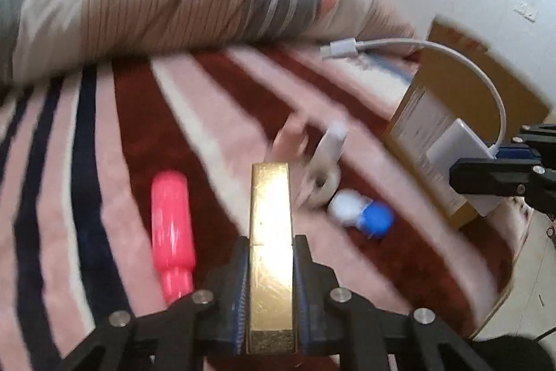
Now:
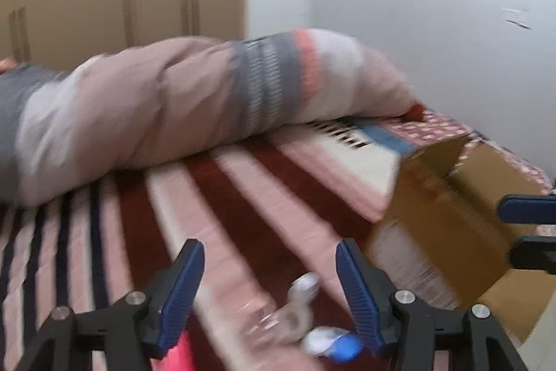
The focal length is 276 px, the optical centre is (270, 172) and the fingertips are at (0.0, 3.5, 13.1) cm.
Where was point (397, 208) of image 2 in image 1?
[425, 77]
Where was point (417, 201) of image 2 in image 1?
[450, 63]
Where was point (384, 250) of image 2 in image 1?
[406, 127]
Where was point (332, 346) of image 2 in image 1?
[363, 213]
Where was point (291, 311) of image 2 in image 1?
[317, 168]
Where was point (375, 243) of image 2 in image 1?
[394, 126]
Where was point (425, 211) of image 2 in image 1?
[459, 68]
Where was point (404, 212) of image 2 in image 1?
[433, 79]
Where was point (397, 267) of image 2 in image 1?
[422, 142]
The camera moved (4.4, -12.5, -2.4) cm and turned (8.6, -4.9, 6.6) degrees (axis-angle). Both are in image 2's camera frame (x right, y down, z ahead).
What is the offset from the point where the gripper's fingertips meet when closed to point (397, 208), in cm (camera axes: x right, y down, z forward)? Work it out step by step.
Match in image 1: (425, 77)
Lens distortion: too large to triangulate
Depth ~ 26.3 cm
Right of the camera ~ 13.2 cm
Down from the camera ~ 3.8 cm
From the fingertips = (right, down, depth) - fingertips = (13.2, 3.8, 26.3) - (0.0, 3.5, 13.1) = (13.2, 0.3, 13.2) cm
Would the fingertips close on that exact spot? no
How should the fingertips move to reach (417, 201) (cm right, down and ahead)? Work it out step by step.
Match in image 1: (450, 63)
Lens distortion: too large to triangulate
Depth ~ 23.1 cm
Right of the camera ~ 13.8 cm
Down from the camera ~ 2.8 cm
From the fingertips = (right, down, depth) - fingertips = (13.8, 2.8, 23.1) - (0.0, 3.5, 13.1) = (13.8, -0.7, 10.0) cm
Would the fingertips close on that exact spot? no
